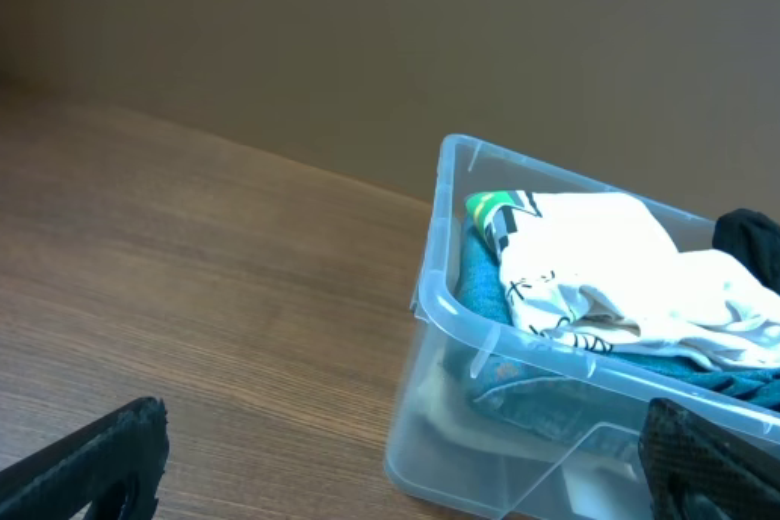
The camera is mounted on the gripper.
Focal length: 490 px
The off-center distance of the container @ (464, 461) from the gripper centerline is 3.0 centimetres right.
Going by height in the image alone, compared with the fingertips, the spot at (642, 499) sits lower.
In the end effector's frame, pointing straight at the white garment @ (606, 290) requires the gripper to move down.
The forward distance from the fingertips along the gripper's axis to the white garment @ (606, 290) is 13.6 centimetres.
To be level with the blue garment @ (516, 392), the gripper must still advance 9.7 centimetres.
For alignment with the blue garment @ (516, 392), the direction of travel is right.
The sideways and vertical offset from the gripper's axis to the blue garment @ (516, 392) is 4.9 centimetres right and 8.0 centimetres down.
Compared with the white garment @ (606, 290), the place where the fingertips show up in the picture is lower.
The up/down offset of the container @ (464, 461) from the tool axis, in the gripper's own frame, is 13.8 centimetres down.
